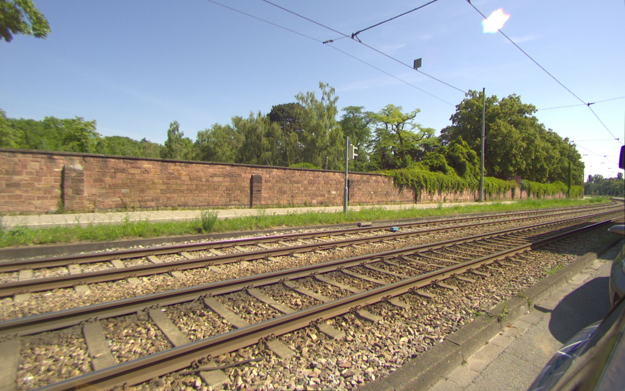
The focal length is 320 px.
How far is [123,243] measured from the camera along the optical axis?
7084 millimetres

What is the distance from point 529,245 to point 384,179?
47.6ft

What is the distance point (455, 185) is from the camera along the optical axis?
29.8m

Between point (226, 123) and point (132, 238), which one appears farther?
point (226, 123)

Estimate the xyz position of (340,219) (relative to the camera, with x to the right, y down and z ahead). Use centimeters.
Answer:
(120, 97, 1190)

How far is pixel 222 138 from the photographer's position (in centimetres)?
6320

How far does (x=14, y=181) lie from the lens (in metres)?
10.4

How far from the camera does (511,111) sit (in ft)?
158

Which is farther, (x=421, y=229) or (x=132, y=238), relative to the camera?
(x=421, y=229)

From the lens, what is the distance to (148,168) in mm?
12857

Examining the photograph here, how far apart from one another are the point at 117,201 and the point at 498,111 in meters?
50.9

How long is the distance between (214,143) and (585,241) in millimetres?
60356

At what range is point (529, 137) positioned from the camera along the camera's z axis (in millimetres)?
46556

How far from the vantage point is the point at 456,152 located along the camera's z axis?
3196 centimetres

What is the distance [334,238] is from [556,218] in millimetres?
15744

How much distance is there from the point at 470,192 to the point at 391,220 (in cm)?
2334

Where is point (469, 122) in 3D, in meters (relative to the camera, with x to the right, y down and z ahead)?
(27.83, -11.45, 55.67)

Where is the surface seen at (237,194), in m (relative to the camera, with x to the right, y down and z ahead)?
(-3.36, 0.10, 15.40)

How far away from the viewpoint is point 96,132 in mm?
64557

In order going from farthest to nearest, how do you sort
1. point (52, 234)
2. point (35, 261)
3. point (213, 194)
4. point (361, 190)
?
point (361, 190) → point (213, 194) → point (52, 234) → point (35, 261)

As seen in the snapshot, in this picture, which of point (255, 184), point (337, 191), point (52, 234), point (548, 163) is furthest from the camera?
point (548, 163)

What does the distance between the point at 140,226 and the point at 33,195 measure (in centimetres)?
573

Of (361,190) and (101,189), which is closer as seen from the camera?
(101,189)
